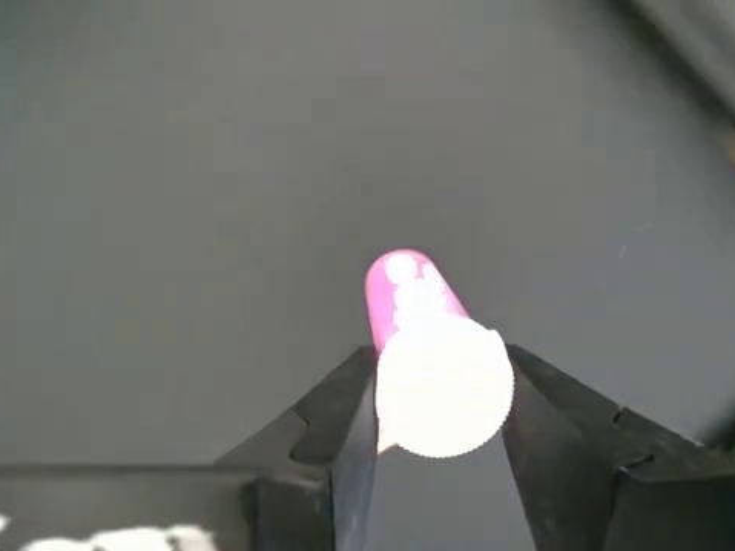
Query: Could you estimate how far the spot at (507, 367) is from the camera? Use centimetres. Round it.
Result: 9 centimetres
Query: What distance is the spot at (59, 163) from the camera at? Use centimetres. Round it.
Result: 22 centimetres
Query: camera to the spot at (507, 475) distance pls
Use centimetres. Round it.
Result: 24 centimetres
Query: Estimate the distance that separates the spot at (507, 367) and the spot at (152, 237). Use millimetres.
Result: 187 millimetres
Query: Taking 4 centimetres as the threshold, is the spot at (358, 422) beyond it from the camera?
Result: Yes
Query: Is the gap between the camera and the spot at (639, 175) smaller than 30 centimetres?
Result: Yes
